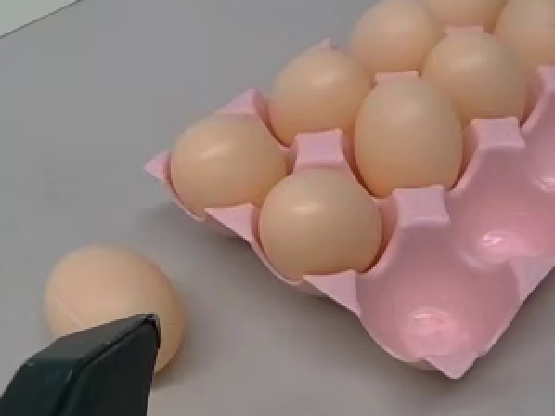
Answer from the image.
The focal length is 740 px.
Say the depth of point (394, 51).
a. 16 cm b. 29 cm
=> b
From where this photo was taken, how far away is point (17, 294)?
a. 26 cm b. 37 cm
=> a
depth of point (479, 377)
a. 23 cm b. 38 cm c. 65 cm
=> a
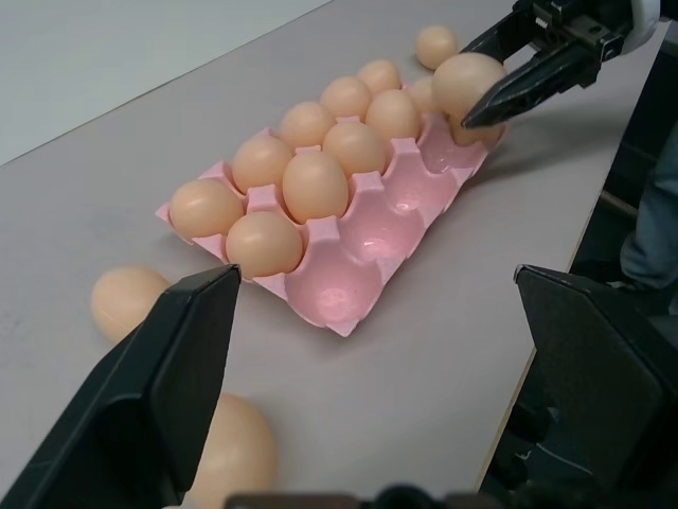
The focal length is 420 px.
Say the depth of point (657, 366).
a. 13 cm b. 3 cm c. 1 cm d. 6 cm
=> d
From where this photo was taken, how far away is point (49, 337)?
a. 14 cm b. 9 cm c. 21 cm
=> c
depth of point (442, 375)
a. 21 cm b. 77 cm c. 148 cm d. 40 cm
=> a
